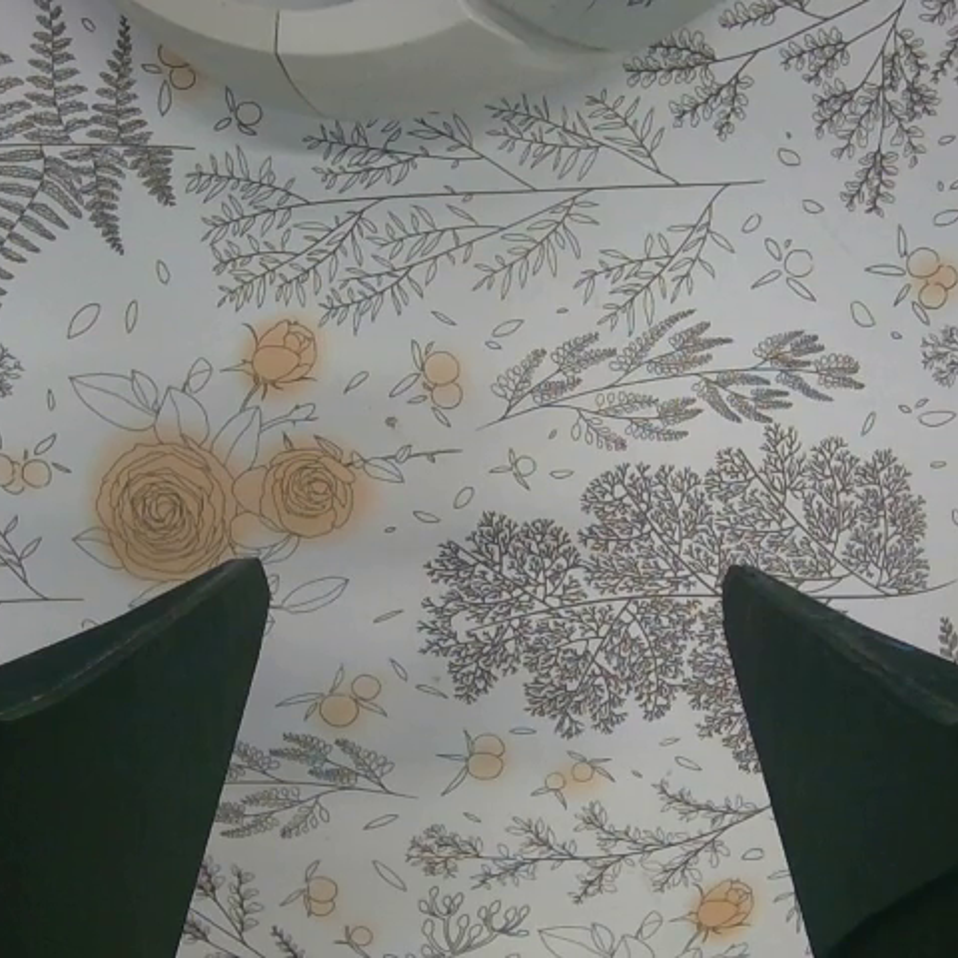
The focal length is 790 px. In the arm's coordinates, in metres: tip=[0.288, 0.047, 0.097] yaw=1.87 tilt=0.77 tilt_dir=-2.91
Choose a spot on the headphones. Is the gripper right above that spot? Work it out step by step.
Headphones: at (326, 58)
Spot straight below the gripper: (477, 518)
Error right in the image ≈ -0.033 m
Error up in the image ≈ 0.106 m
Image right, in the arm's axes = (cos(yaw), sin(yaw)) = (cos(1.87), sin(1.87)) = (-0.295, 0.956)
Image up, in the arm's axes = (-sin(yaw), cos(yaw)) = (-0.956, -0.295)
Move = error right × image right + error up × image up = -0.033 × (-0.295, 0.956) + 0.106 × (-0.956, -0.295) = (-0.092, -0.063) m
Target = tip + move = (0.288, 0.047) + (-0.092, -0.063) = (0.196, -0.016) m
Length of the move = √((-0.092)² + (-0.063)²) = 0.112 m
Lined up (within 0.02 m)? 0.112 ≥ 0.02, so no
